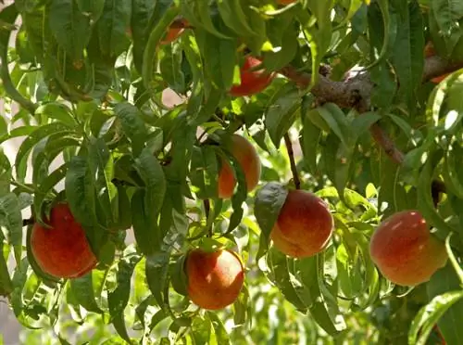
Verify: width of the narrow elongated leaf located at (104, 178) > 0.01 m? Answer yes or no.
yes
Is the ripe peach located at (406, 249) more than 0.1 m in width? Answer yes or no.
no
